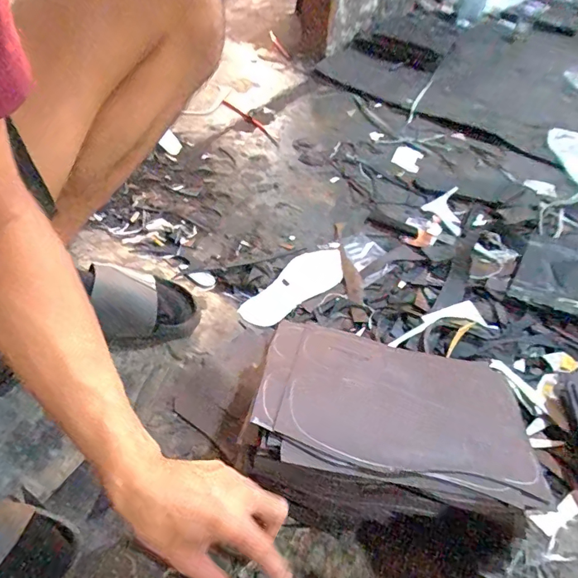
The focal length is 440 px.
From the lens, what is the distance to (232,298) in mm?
696

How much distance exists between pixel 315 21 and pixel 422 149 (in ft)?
2.709

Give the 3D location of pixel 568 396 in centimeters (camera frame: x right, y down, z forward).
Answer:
(37.0, 14.2, 58.8)

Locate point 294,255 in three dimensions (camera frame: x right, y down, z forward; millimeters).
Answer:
(10, -59, 781)

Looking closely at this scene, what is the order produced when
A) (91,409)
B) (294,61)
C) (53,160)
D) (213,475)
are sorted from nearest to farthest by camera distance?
(91,409)
(213,475)
(53,160)
(294,61)

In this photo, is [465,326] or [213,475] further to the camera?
[465,326]

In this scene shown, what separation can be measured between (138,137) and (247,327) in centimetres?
30.0

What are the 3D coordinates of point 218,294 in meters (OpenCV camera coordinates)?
(-0.111, 0.008, 0.700)

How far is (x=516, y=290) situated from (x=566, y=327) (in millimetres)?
88

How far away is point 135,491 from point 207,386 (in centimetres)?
20.5

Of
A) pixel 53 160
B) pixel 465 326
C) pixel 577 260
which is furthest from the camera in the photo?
pixel 577 260

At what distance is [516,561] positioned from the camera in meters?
0.435

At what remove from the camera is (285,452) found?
0.397 m

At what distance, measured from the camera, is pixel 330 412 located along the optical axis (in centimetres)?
44.0

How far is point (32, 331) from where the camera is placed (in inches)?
12.30

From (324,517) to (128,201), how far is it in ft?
2.170

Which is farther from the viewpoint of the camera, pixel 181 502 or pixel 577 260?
pixel 577 260

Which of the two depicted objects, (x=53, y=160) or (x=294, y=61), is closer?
(x=53, y=160)

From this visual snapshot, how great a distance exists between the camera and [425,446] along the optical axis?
0.432m

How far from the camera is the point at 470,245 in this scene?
2.724 feet

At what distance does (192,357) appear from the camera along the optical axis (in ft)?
1.844

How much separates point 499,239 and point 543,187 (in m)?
0.236

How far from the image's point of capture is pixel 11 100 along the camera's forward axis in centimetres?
24.5
